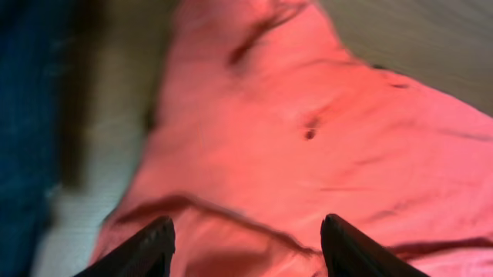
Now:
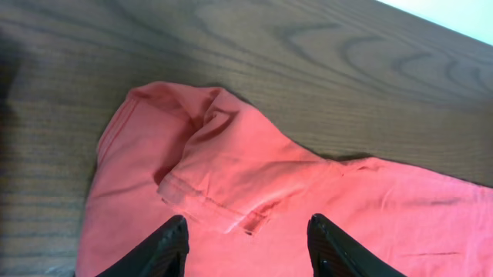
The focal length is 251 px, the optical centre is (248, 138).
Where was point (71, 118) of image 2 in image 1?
out of view
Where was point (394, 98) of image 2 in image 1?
[447, 24]
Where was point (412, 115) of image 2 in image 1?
[462, 45]
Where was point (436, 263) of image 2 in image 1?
[449, 188]
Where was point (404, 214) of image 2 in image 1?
[430, 139]
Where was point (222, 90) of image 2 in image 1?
out of view
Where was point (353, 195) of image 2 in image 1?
[387, 111]
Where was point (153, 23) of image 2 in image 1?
out of view
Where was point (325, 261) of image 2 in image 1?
on the gripper
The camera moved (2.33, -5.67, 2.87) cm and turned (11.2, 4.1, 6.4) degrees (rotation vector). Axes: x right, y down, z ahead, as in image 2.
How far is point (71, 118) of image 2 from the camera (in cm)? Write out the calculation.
Same point in image 1: out of view, so can't triangulate
Depth ≈ 19.1 cm
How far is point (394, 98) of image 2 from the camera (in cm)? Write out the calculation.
Same point in image 1: (447, 24)
Lens distortion: small
With the camera's turn undone = (447, 24) rotated by (-11.2, -4.1, -6.4) degrees = (397, 65)
Parallax in y = 65 - 98 = -33 px
Pixels from centre = 65 - 138 = -73 px
Depth = (focal length × move down - pixels from centre × move ahead) / parallax = (251 × (-5.67) - (-73) × 2.87) / (-33) = (-1423.17 - (-209.51)) / (-33) = -1213.66 / (-33) = 36.8 cm
